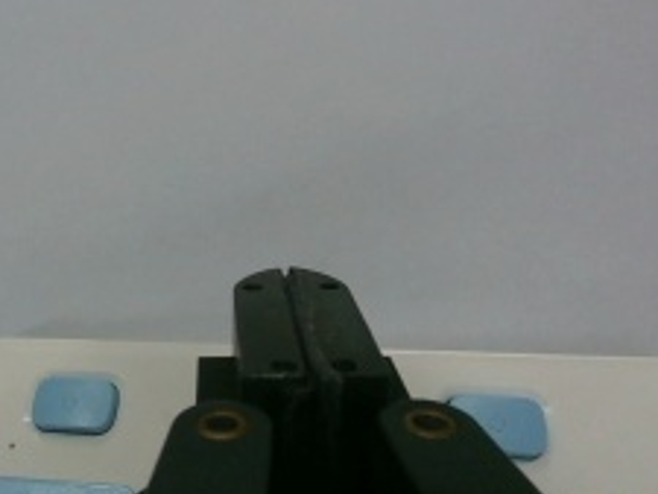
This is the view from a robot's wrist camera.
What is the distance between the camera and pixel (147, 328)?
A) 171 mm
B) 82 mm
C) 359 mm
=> A
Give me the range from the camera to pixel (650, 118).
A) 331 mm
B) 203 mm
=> B
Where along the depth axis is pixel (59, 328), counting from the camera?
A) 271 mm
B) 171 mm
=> B
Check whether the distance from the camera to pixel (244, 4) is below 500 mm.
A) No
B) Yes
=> B
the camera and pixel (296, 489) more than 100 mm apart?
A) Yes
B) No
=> B
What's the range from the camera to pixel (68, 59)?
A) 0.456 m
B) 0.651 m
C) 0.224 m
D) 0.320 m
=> C
